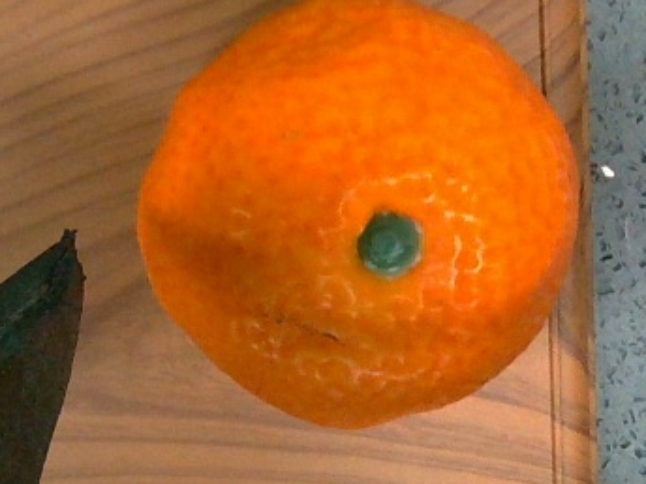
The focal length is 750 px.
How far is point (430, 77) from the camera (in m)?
0.10
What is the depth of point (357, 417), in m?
0.11
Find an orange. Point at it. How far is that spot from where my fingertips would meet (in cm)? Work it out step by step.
Where the fingertips would meet: pixel (394, 272), depth ~ 10.2 cm
Orange: pixel (359, 209), depth ~ 10.0 cm
Ahead = object depth - fingertip depth = 10.0 - 10.2 = -0.2 cm
Right of the fingertips ~ -0.5 cm
Down from the fingertips ~ -0.9 cm
Distance = sqrt(ahead**2 + right**2 + down**2) = sqrt((-0.2)**2 + (-0.5)**2 + (-0.9)**2) = 1.0 cm
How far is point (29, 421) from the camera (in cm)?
8.5
